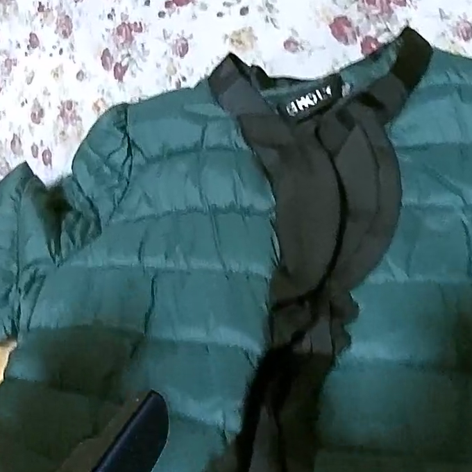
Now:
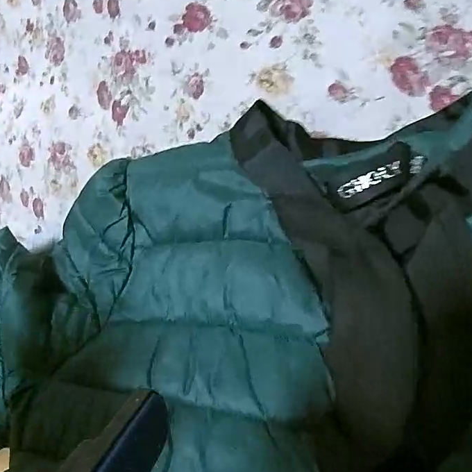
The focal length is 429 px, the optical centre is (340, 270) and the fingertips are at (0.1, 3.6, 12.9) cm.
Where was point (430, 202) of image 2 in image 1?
[354, 114]
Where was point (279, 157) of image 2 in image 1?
[243, 89]
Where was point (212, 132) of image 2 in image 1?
[194, 80]
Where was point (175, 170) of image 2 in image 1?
[165, 106]
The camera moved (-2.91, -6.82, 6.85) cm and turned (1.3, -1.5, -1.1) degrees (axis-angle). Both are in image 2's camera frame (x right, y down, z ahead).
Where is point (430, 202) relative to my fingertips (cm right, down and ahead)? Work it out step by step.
Same point in image 1: (354, 114)
Lens distortion: too large to triangulate
Depth ≈ 22.5 cm
Right of the camera = (x - centre x) · depth / focal length = (430 - 340) · 22.5 / 429 = 4.7 cm
Down from the camera = (y - centre y) · depth / focal length = (202 - 270) · 22.5 / 429 = -3.6 cm
From the fingertips = (right, down, depth) - fingertips = (4.7, -3.6, 22.5) - (0.1, 3.6, 12.9) = (4.6, -7.2, 9.6) cm
Is that point where the fingertips would close? no
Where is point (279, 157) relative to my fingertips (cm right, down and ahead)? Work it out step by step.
Same point in image 1: (243, 89)
Lens distortion: too large to triangulate
Depth ≈ 24.0 cm
Right of the camera ≈ -3.6 cm
Down from the camera ≈ -6.5 cm
From the fingertips = (right, down, depth) - fingertips = (-3.6, -6.5, 24.0) - (0.1, 3.6, 12.9) = (-3.7, -10.1, 11.1) cm
Is that point where the fingertips would close? no
